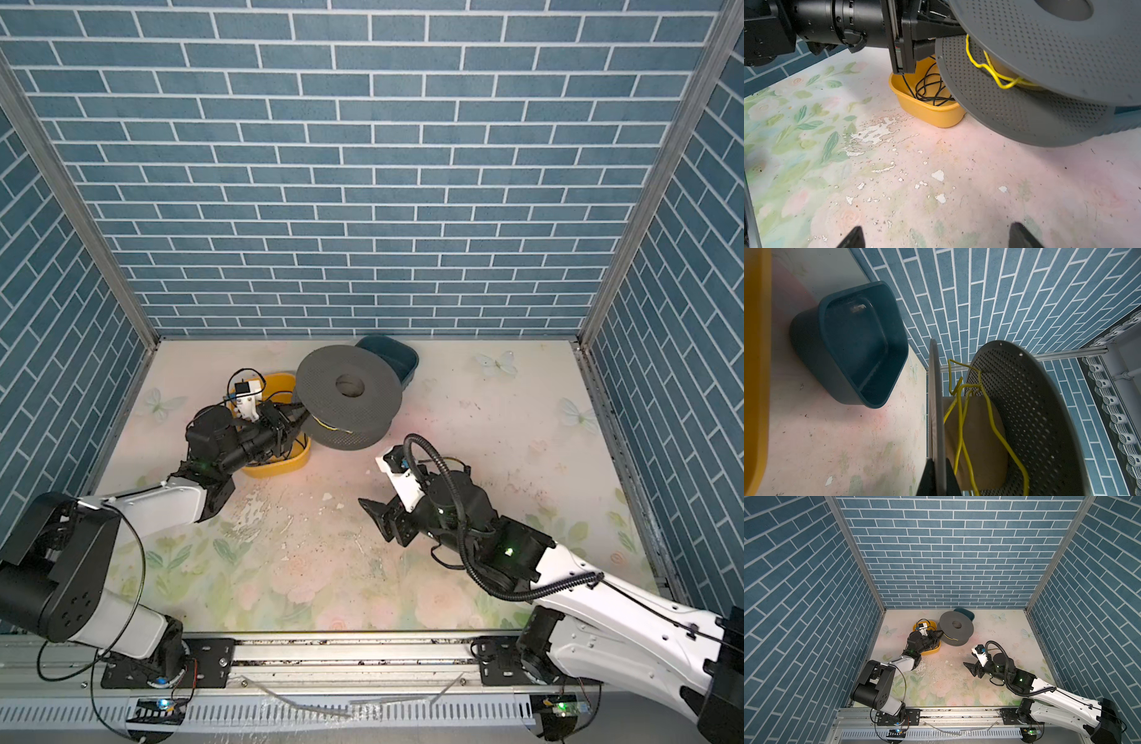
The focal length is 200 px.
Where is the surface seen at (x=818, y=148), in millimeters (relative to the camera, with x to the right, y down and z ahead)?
(-236, 44, 381)

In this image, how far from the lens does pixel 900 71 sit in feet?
0.830

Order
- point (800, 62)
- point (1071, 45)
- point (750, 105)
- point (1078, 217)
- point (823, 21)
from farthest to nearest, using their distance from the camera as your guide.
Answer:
point (800, 62), point (750, 105), point (1078, 217), point (823, 21), point (1071, 45)

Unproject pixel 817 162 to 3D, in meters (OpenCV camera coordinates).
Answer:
(-0.227, 0.065, 0.362)

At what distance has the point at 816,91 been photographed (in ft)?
1.591

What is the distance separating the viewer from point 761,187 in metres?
0.338

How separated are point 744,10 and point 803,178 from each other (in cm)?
25.7

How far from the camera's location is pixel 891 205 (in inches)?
12.13

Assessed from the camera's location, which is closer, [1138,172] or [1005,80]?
[1005,80]

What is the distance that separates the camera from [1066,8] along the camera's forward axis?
7.55 inches

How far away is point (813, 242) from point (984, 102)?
29.4 cm

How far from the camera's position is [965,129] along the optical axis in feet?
1.269

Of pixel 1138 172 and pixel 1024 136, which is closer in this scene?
pixel 1024 136

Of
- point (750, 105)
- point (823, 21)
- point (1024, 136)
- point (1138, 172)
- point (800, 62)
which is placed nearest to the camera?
point (1024, 136)

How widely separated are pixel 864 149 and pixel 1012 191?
26.0 cm

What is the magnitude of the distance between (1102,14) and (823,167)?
0.418 metres

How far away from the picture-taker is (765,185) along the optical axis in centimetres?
34.0

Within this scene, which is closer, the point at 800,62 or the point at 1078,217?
the point at 1078,217

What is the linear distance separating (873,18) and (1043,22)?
0.160 m

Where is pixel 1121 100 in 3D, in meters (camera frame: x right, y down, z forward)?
(0.111, -0.014, 0.131)

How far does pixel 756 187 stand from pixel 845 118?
0.182 meters

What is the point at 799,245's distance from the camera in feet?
0.923

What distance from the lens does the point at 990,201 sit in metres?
0.304
